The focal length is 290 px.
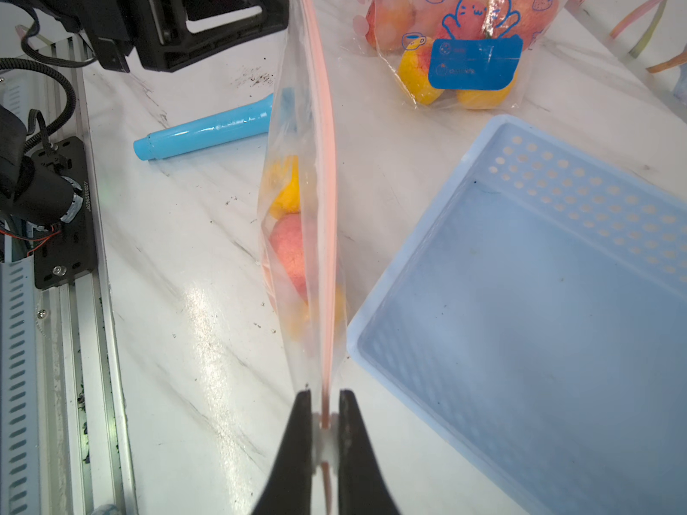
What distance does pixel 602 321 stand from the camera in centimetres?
30.0

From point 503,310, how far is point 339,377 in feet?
0.579

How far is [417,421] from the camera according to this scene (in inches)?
11.01

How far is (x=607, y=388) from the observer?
28.4 centimetres

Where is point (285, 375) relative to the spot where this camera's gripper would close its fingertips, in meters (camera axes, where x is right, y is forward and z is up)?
(-0.053, 0.194, -0.063)

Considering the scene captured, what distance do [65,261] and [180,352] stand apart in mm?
183

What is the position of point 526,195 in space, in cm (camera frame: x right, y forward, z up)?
(19.9, 32.9, 6.5)

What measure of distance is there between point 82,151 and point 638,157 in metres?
0.704

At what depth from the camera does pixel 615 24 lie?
0.416m

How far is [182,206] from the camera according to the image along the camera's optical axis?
348 mm

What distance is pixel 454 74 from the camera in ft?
1.045

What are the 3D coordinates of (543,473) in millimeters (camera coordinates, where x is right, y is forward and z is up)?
(170, 267, -171)

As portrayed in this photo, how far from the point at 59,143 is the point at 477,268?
569mm

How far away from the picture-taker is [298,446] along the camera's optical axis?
71 mm

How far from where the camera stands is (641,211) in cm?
27.2

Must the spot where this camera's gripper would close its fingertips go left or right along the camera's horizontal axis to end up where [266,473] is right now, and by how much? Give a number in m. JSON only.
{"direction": "left", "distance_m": 0.065}

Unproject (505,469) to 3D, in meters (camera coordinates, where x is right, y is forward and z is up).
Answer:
(0.139, 0.268, -0.171)

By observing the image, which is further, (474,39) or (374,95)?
(374,95)

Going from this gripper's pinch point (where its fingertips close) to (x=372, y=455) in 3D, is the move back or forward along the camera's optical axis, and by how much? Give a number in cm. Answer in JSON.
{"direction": "back", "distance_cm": 2.6}

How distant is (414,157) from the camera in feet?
1.186

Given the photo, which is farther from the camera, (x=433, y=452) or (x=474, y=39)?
(x=474, y=39)

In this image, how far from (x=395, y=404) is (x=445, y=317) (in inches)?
3.68

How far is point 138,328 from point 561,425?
42.5 centimetres

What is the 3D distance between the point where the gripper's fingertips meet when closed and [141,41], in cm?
18.8

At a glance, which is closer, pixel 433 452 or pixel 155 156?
pixel 433 452
